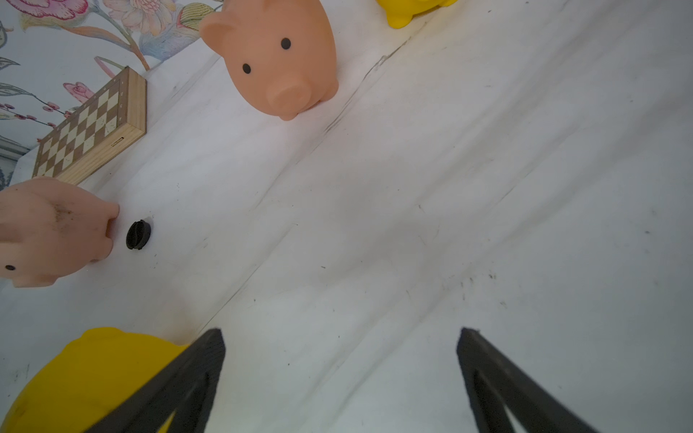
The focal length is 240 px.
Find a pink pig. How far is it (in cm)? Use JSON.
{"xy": [54, 218], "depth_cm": 27.1}
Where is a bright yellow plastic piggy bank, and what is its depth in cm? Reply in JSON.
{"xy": [400, 14], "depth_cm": 23.4}
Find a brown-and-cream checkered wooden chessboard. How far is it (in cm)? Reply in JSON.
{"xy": [107, 125], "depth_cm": 37.1}
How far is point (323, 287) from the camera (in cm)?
20.5
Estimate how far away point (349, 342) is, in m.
0.186
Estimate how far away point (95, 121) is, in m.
0.389
